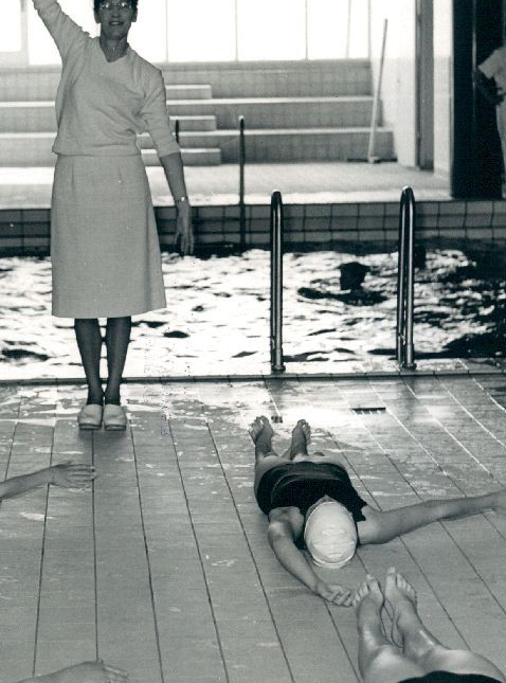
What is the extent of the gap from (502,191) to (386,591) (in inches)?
383

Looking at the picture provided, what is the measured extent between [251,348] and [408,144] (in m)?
8.60

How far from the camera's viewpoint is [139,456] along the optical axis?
5.16 meters

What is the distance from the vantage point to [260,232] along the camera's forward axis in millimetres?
11742

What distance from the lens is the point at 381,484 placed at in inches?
192

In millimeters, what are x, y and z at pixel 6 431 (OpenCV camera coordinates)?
(-888, 325, 5525)

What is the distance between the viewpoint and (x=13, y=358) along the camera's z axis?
24.7 feet

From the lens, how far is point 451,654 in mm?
2905

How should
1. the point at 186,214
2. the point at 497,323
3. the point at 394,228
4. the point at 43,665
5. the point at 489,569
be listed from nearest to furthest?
the point at 43,665
the point at 489,569
the point at 186,214
the point at 497,323
the point at 394,228

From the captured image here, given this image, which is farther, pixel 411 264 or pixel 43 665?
pixel 411 264

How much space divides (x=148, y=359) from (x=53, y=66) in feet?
36.6

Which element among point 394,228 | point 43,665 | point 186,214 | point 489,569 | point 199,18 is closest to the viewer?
point 43,665

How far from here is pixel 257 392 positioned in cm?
616

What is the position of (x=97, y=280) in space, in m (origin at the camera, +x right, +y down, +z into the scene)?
(-0.54, -0.21, 5.34)

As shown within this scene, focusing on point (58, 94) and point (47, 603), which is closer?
point (47, 603)

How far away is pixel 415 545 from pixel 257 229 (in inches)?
302

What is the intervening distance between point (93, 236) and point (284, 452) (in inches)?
40.4

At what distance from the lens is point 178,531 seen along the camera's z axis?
437cm

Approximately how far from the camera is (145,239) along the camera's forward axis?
5.38 m

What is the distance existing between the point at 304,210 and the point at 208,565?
7858mm

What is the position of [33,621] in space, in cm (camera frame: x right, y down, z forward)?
(-52, 67, 365)

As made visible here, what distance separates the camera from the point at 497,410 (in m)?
5.85

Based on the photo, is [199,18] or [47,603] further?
[199,18]
